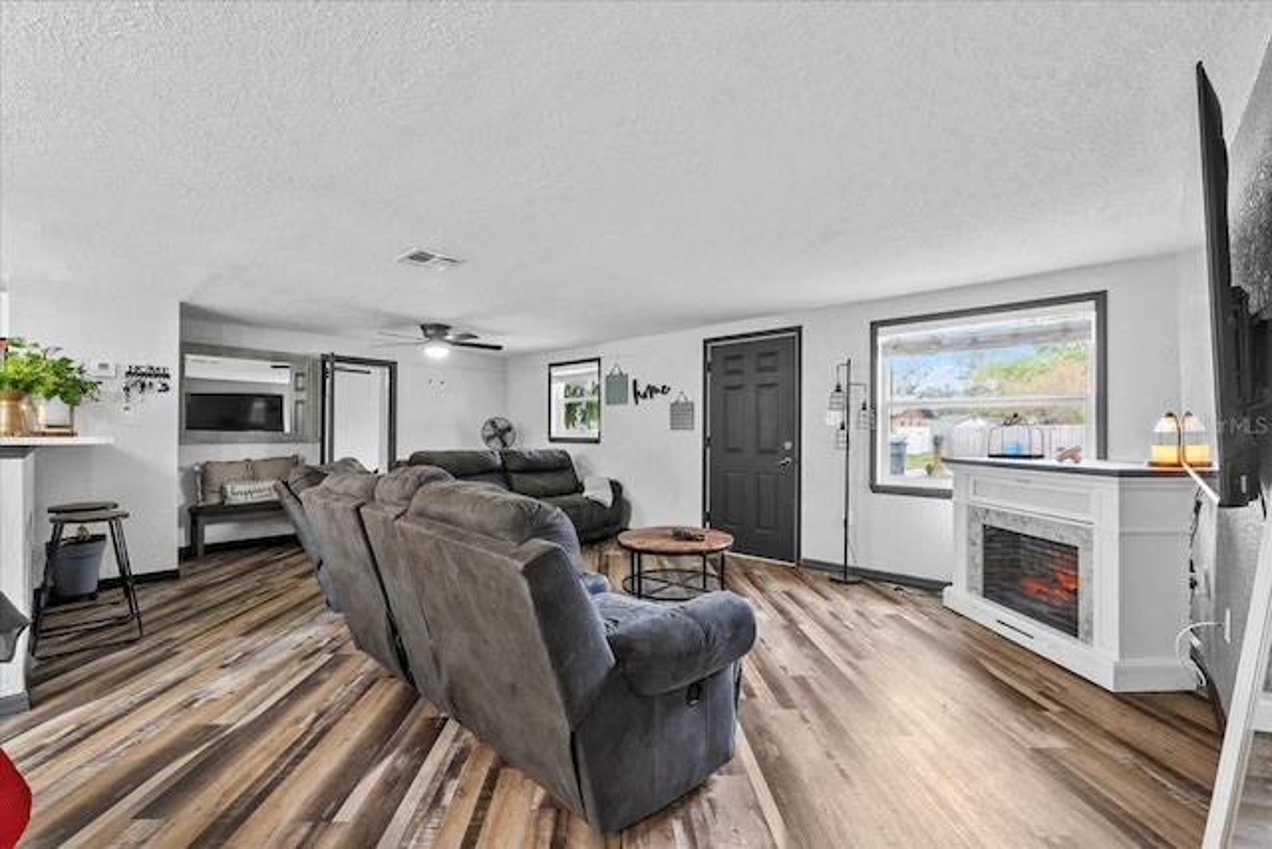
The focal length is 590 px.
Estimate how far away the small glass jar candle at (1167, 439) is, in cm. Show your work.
Opposite edges: (1165, 412), (1165, 467)
Physical size ≈ 27.1 cm
Size in pixels = 467 − 412 = 55 px
Distance = focal length × physical size ÷ size in pixels = 590 × 27.1 ÷ 55 = 290.7 cm
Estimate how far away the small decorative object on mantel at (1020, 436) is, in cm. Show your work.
Opposite edges: (988, 439), (1044, 439)
Physical size ≈ 34.2 cm
Size in pixels = 1044 − 988 = 56 px
Distance = focal length × physical size ÷ size in pixels = 590 × 34.2 ÷ 56 = 360.3 cm
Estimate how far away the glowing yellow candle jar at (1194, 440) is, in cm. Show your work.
Opposite edges: (1190, 411), (1196, 468)
Physical size ≈ 26.5 cm
Size in pixels = √((1196 − 1190)² + (468 − 411)²) = 57 px
Distance = focal length × physical size ÷ size in pixels = 590 × 26.5 ÷ 57 = 274.3 cm
